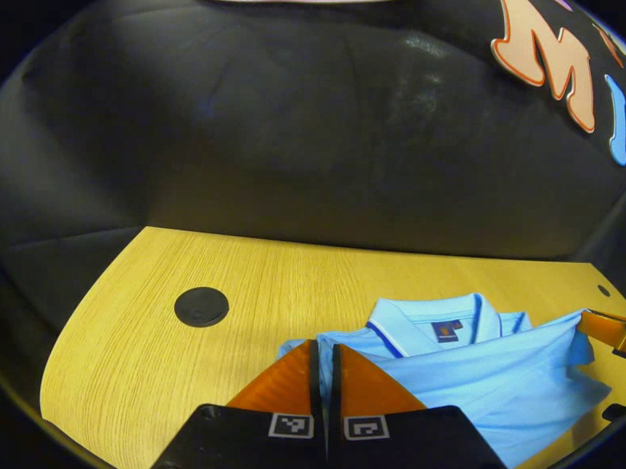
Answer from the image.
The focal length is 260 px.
[request] How much distance lies between the point at <455, 196> and the point at <534, 256>, point to point in mm?
[reply] Around 239 mm.
[request] Does the point at <160, 233> sit beyond the 600 mm mark from the camera?
[reply] no
[request] Estimate depth: the point at <534, 256>. [mm]
[reply] Maybe 322 mm.
[request] Tell me whether the point at <382, 183> is closer to the camera than the point at <280, 307>.
[reply] no
[request] So how far is the point at <183, 222> from the point at <217, 329> in mm?
[reply] I'd say 158 mm.
